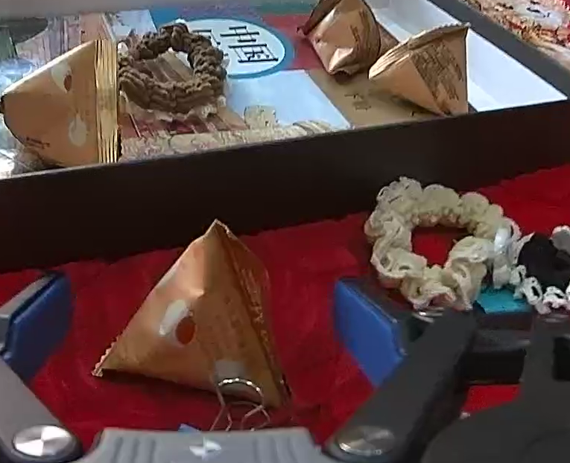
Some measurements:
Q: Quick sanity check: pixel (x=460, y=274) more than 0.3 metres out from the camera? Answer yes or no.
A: no
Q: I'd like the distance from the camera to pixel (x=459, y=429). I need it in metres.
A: 0.066 metres
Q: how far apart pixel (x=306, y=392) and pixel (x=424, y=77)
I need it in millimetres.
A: 174 millimetres
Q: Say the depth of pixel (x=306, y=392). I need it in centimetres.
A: 16.4 centimetres
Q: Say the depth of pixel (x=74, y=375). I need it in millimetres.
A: 154 millimetres
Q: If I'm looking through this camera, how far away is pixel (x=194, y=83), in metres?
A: 0.244 metres
